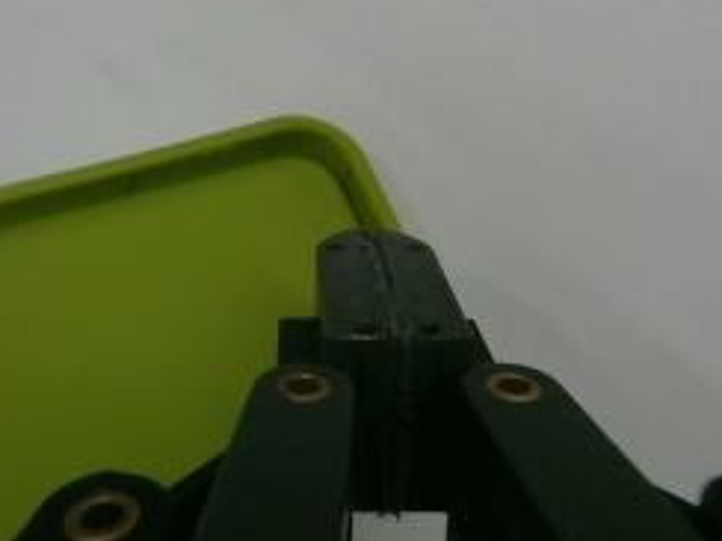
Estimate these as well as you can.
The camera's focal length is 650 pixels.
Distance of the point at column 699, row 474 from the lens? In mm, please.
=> 138 mm
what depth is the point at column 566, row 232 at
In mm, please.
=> 158 mm
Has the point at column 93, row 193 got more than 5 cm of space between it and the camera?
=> Yes
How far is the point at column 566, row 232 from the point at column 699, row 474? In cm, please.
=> 5.8 cm
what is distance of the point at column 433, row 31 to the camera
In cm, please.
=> 17.9 cm
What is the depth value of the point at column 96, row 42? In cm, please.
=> 15.7 cm
